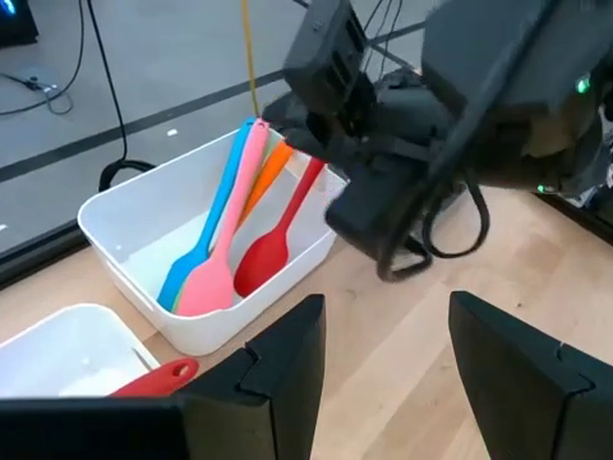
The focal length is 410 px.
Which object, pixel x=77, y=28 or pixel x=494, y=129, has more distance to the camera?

pixel x=77, y=28

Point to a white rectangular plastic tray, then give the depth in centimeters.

x=127, y=249, 38.6 cm

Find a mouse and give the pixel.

Can't see any mouse.

